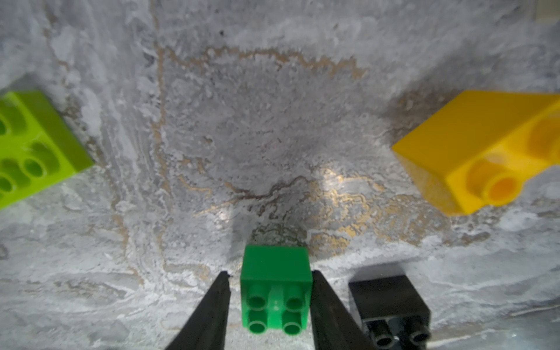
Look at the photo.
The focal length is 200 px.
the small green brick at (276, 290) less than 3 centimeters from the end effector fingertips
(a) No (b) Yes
(b)
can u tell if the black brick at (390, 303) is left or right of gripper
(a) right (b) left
(a)
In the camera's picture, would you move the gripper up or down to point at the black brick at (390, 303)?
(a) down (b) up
(a)
